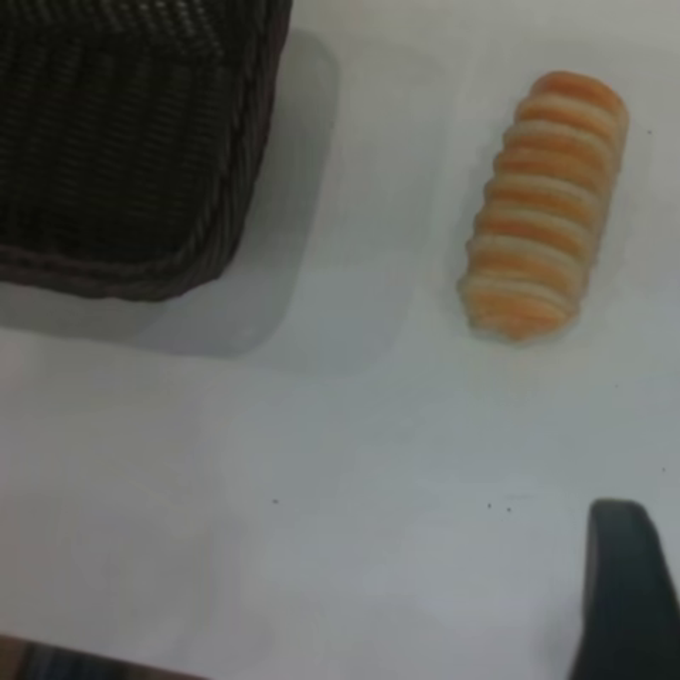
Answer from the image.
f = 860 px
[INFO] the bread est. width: 6.2cm
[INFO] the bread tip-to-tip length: 14.4cm
